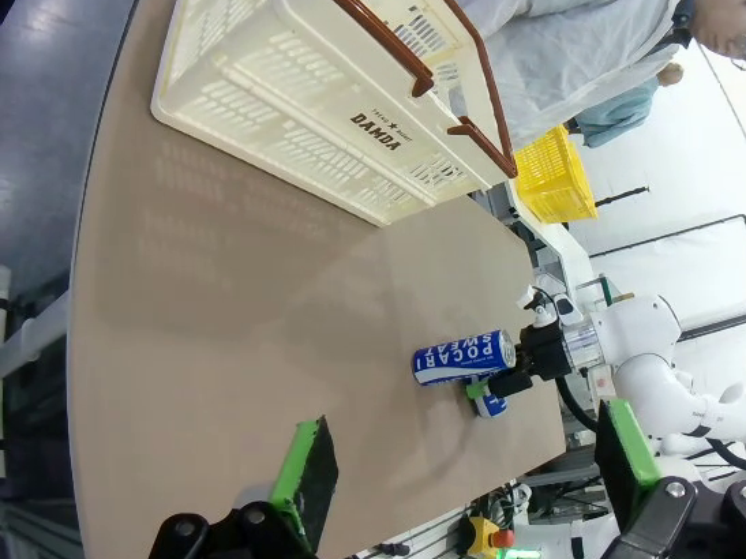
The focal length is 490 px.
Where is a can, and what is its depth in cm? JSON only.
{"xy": [486, 355], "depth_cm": 61.4}
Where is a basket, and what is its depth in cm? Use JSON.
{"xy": [314, 64], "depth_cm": 35.6}
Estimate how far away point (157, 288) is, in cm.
34.8
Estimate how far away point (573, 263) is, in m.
3.08
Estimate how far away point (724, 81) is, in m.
3.28
